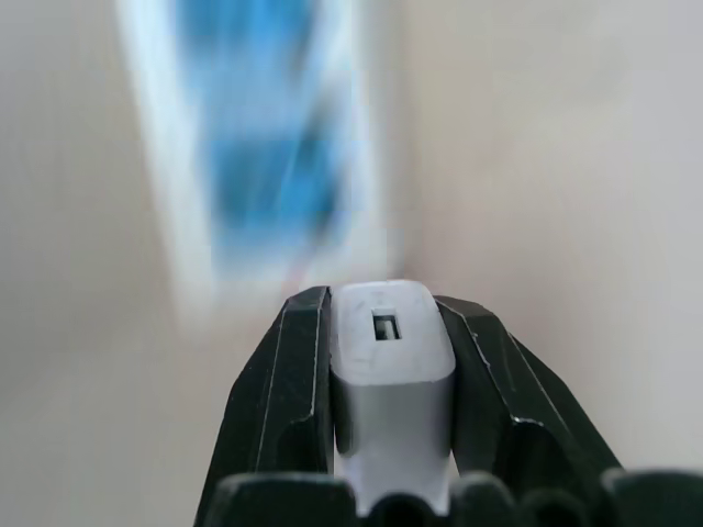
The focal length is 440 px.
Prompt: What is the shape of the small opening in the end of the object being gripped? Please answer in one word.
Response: Rectangular

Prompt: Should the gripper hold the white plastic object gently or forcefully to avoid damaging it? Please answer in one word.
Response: Gently

Prompt: Checking: how far is point x=224, y=46 from my camera right now?
Response: ~128 mm.

Prompt: Could you figure out which of the white charger at x=392, y=379 and point x=368, y=284 is farther away?
Response: Point x=368, y=284.

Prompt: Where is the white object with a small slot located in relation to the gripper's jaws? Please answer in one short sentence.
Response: It is between the two black jaws of the gripper.

